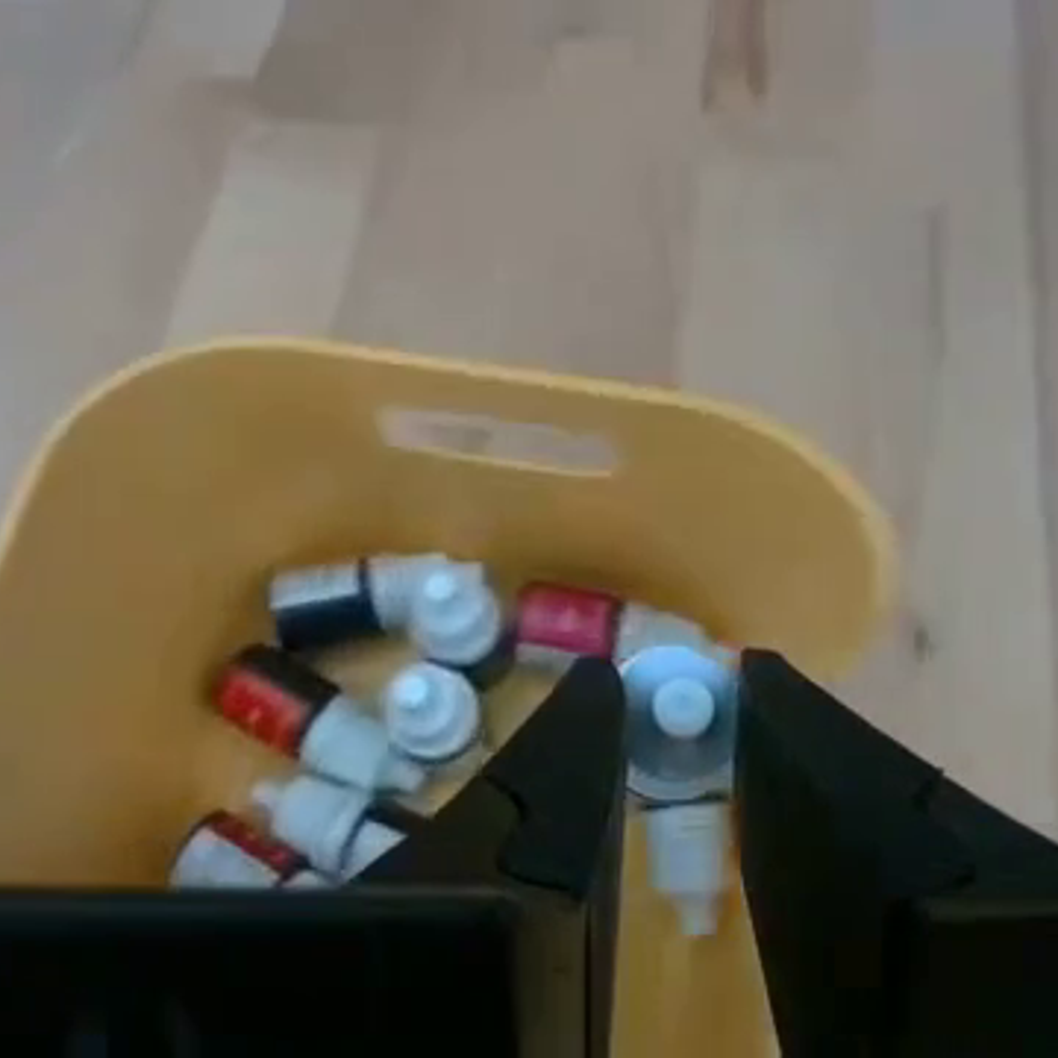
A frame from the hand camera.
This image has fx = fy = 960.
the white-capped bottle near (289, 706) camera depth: 204 millimeters
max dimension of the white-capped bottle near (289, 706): 50 millimeters
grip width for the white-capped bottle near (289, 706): 16 millimeters
